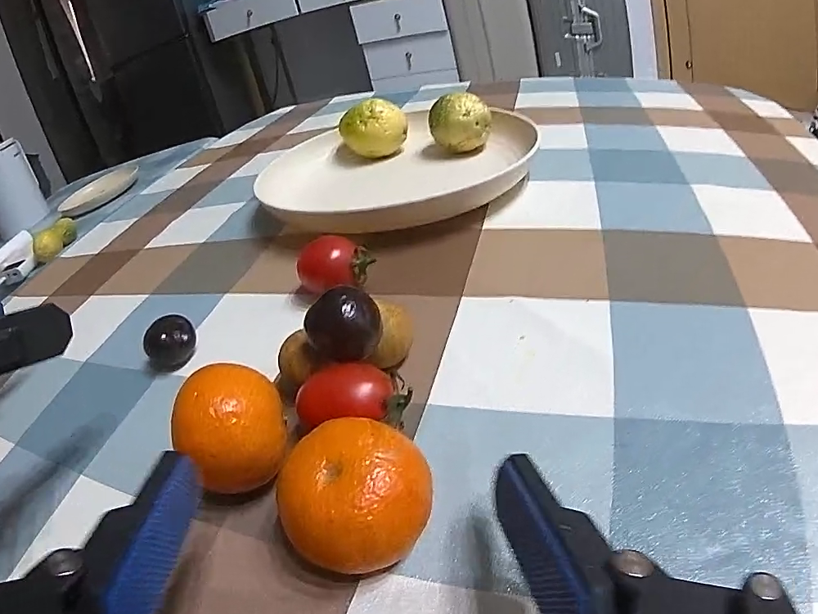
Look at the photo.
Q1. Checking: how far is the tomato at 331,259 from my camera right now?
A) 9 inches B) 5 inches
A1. A) 9 inches

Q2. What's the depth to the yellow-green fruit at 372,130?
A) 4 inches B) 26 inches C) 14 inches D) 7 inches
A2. C) 14 inches

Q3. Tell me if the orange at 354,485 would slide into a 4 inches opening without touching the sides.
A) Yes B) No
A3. A) Yes

